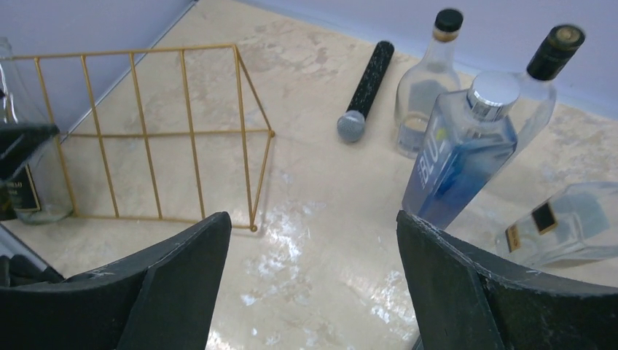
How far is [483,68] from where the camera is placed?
62.2cm

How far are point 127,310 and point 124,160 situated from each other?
66.0 cm

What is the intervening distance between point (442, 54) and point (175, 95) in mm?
555

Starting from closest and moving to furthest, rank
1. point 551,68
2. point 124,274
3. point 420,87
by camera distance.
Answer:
point 124,274 < point 551,68 < point 420,87

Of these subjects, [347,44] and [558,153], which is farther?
[347,44]

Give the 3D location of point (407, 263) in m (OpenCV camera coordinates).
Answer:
(0.037, 0.033, 0.125)

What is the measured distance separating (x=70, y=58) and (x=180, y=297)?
81.1 cm

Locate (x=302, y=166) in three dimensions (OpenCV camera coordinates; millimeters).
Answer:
(-22, -23, 578)

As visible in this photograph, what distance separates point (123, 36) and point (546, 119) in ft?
2.856

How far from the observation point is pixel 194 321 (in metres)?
0.111

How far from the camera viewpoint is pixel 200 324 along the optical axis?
11.6 cm

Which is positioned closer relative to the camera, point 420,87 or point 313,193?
point 420,87

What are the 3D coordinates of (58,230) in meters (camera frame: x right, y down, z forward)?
(-0.482, 0.096, 0.589)

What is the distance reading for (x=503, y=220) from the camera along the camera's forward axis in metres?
0.492

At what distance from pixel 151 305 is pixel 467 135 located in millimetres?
253

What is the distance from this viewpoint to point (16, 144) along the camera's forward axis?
31.7 centimetres

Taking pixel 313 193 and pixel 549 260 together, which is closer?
pixel 549 260

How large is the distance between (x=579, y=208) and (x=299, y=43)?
0.597 m

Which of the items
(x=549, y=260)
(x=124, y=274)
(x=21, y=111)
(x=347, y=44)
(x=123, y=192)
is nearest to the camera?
(x=124, y=274)

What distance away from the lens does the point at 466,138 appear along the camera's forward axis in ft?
0.850

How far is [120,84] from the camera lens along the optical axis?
73.0 cm

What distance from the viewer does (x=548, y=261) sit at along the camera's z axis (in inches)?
14.37

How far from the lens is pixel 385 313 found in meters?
0.460
